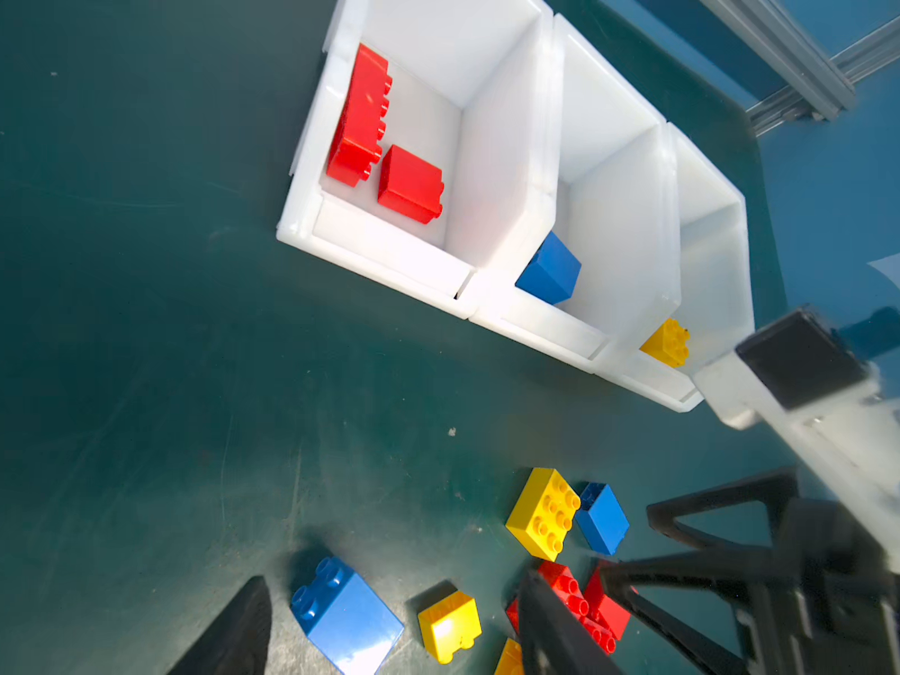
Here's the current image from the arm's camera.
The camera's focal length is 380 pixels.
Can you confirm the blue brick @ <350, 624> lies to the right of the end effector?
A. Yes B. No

B. No

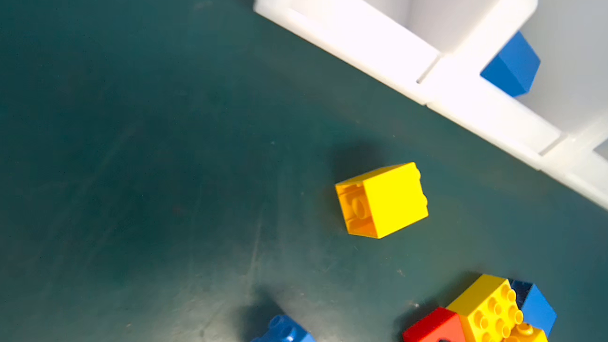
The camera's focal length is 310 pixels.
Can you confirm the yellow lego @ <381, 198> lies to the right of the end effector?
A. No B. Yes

B. Yes

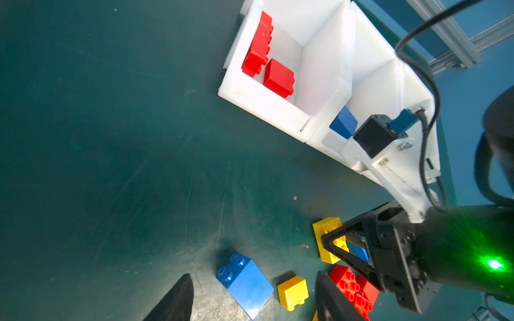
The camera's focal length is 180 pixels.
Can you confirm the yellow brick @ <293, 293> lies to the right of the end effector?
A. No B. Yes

B. Yes

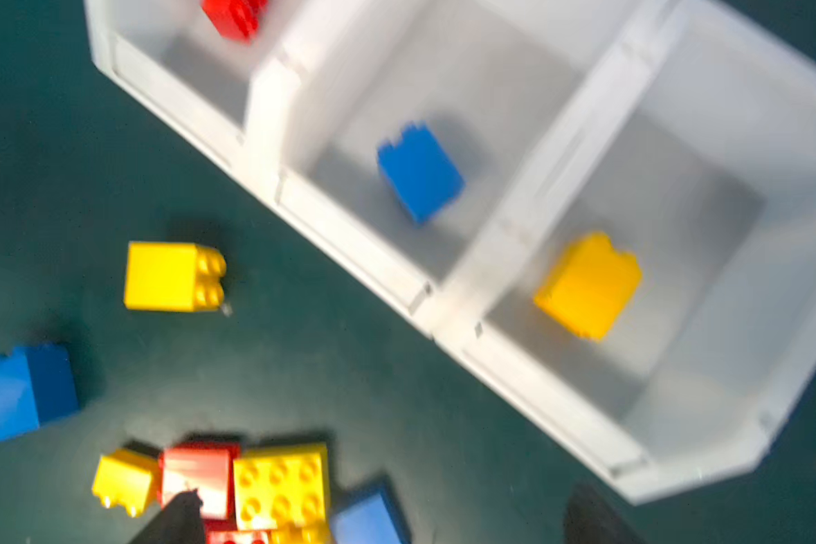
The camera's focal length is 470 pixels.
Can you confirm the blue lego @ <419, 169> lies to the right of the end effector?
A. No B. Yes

B. Yes

